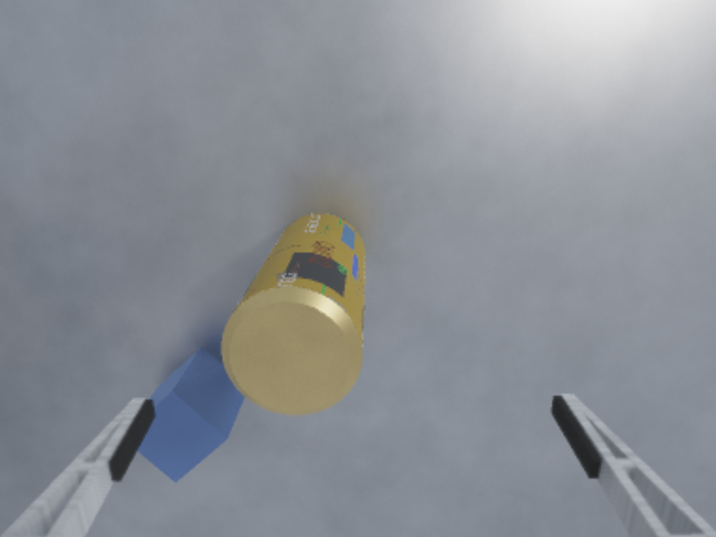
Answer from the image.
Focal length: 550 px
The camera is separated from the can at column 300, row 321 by 0.195 m.
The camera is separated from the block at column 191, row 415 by 0.299 m.
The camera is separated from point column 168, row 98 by 0.302 m.
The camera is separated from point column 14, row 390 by 0.361 m.
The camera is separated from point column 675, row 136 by 0.303 m.
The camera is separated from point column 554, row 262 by 0.326 m.
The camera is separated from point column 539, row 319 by 0.337 m.
